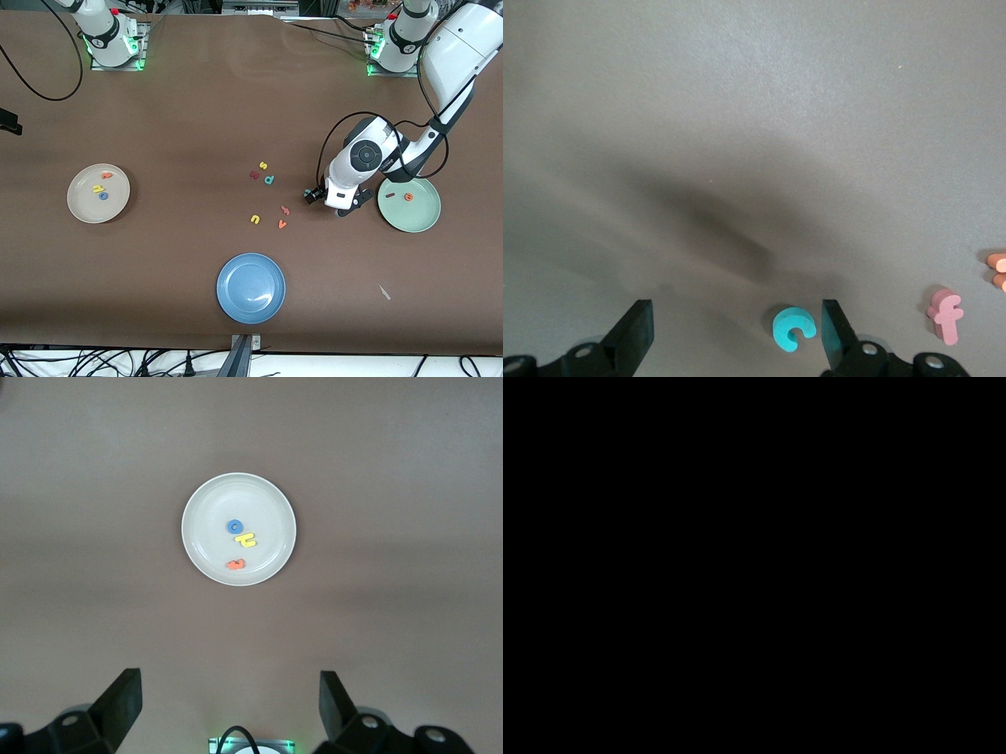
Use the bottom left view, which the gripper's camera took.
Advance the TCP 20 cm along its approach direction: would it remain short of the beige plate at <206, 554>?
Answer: Yes
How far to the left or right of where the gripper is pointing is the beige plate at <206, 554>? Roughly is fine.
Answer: Just about 3 in left.
